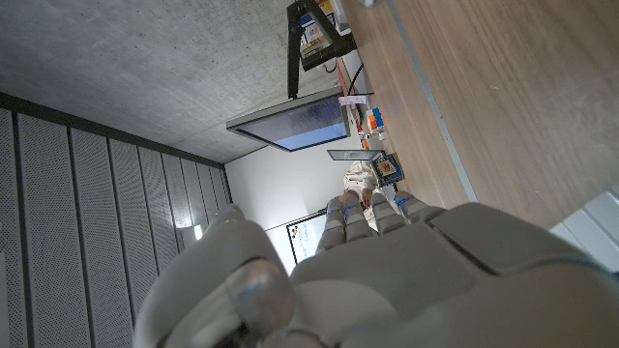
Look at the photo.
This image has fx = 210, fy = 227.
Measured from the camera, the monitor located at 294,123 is 29.1 inches away.
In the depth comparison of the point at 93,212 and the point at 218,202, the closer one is the point at 93,212.
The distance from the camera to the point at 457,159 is 10.4 inches.
